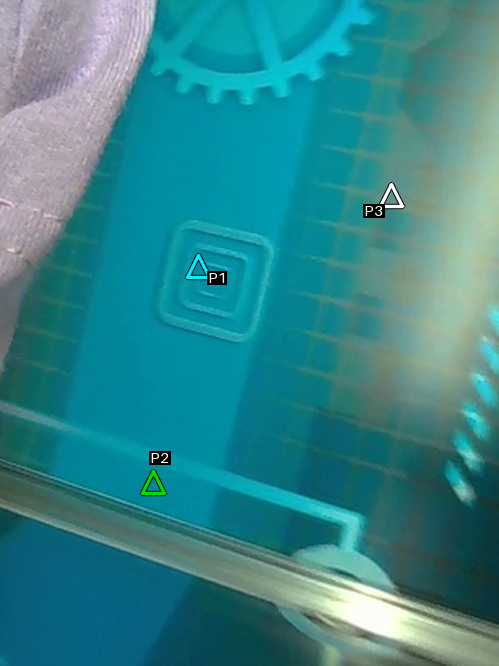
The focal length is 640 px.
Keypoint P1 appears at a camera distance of 26.2 inches.
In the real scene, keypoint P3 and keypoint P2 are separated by 15.3 inches, point to point.
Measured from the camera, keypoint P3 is 24.6 inches away.
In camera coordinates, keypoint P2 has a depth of 27.2 inches.
